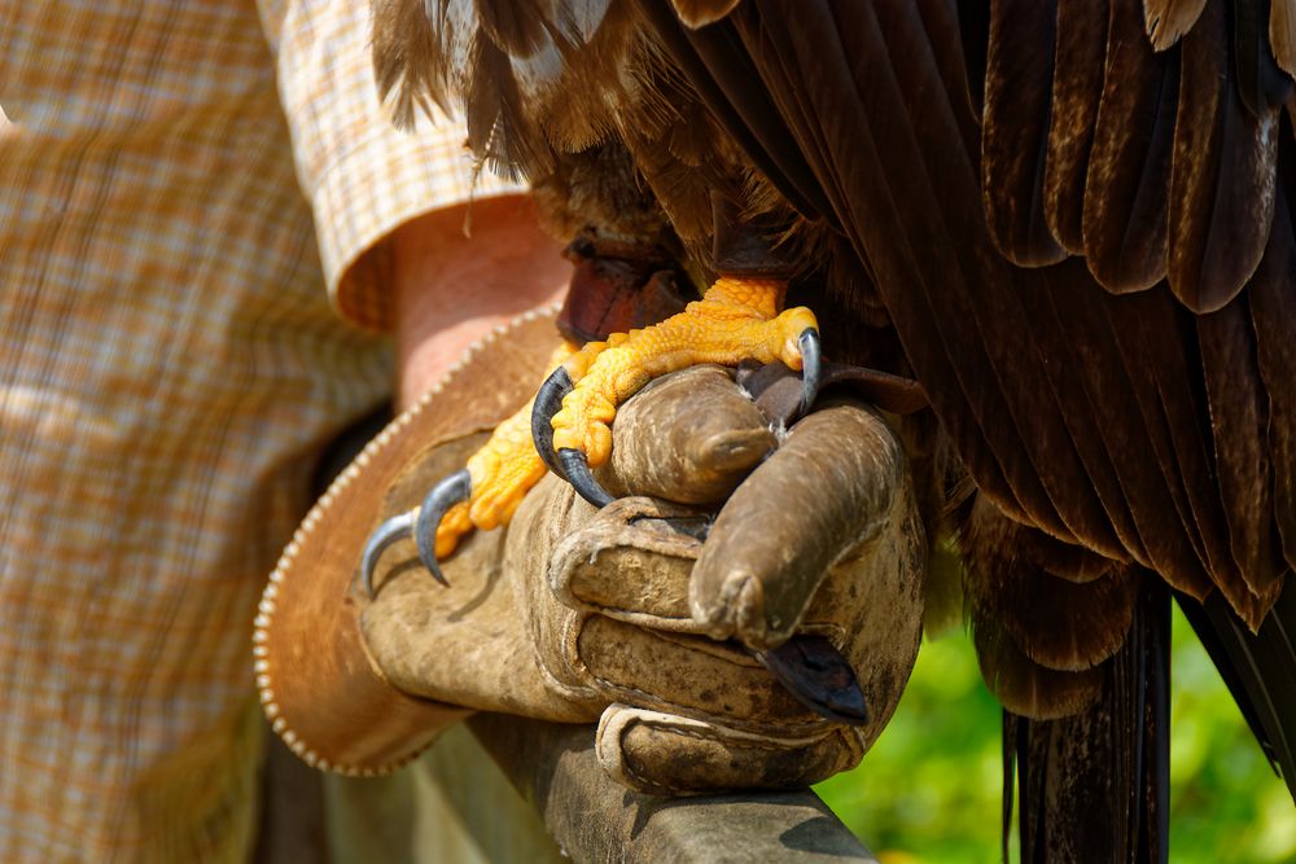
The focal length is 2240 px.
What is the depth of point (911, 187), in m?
0.61
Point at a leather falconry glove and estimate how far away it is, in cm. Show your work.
Pixel: (656, 596)
Endpoints: (267, 679), (920, 534)
Span in the image = sqrt((920 - 267)^2 + (679 - 534)^2) = 669 px
Real span: about 18.0 cm
Distance from the camera = focal length * real span / span in the image = 2240 * 18.0 / 669 = 60.3 cm
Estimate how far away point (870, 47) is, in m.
0.61
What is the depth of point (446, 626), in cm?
73.7
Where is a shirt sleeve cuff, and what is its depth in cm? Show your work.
Pixel: (388, 204)
Endpoints: (328, 286), (455, 123)
Span in the image = sqrt((455 - 328)^2 + (286 - 123)^2) = 207 px
Real span: about 8.0 cm
Distance from the camera = focal length * real span / span in the image = 2240 * 8.0 / 207 = 86.6 cm
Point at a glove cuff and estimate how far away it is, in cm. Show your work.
Pixel: (327, 565)
Endpoints: (296, 751), (529, 312)
Span in the image = sqrt((529 - 296)^2 + (751 - 312)^2) = 497 px
Real span: about 18.1 cm
Distance from the camera = focal length * real span / span in the image = 2240 * 18.1 / 497 = 81.6 cm
